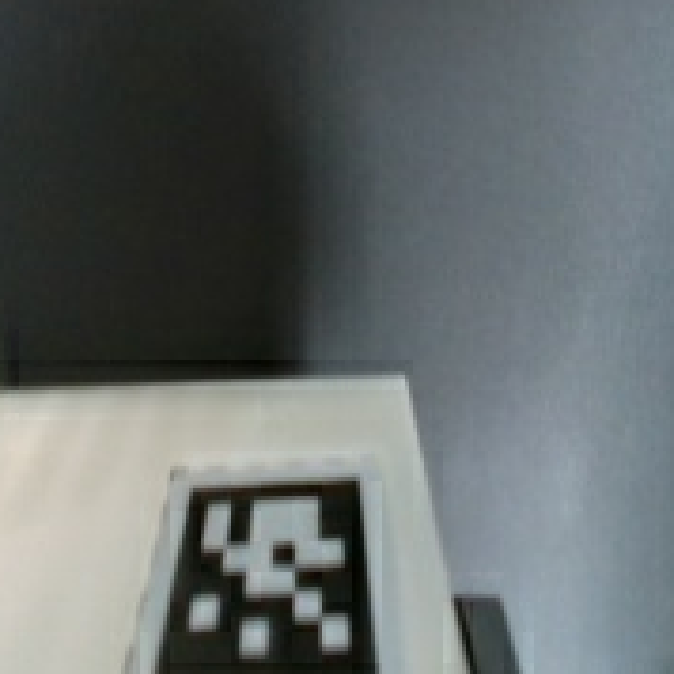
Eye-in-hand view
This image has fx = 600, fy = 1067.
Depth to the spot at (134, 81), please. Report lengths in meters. 0.095 m from the camera.
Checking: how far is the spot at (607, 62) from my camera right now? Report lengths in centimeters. Roughly 9.9 cm from the viewpoint.
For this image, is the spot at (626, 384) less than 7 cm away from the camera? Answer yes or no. No.
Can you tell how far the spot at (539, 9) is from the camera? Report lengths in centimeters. It's roughly 9.7 cm from the lens.
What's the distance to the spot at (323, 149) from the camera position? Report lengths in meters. 0.099 m, roughly.
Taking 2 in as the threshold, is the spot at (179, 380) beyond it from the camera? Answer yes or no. Yes.
